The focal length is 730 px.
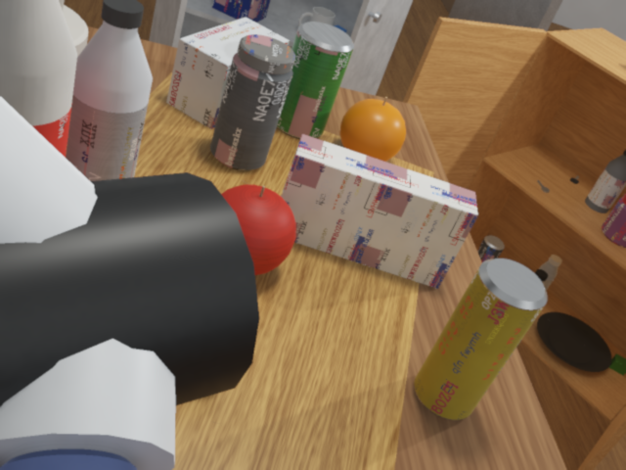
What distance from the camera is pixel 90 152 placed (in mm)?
596

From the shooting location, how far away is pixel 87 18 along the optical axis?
2.402 meters

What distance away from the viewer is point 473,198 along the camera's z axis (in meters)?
0.686

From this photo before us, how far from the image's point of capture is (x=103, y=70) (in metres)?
0.559

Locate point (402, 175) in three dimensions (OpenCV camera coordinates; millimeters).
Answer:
(83, -55, 678)

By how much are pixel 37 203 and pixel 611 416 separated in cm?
162.8

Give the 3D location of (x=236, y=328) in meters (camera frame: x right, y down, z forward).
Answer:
(-0.032, 0.039, 0.308)

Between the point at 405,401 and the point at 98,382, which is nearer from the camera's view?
the point at 98,382

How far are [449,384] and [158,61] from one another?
566mm

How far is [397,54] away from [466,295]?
2.577 metres

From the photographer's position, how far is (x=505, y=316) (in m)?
0.514

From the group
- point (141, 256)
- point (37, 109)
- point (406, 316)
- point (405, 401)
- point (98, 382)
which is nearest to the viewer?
point (98, 382)

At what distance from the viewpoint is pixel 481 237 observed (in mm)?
2051

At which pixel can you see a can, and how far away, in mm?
[314,78], 814 mm

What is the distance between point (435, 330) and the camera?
669 mm

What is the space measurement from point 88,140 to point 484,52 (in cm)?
109.7

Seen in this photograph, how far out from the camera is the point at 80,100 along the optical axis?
22.59 inches

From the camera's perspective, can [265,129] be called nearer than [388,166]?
No
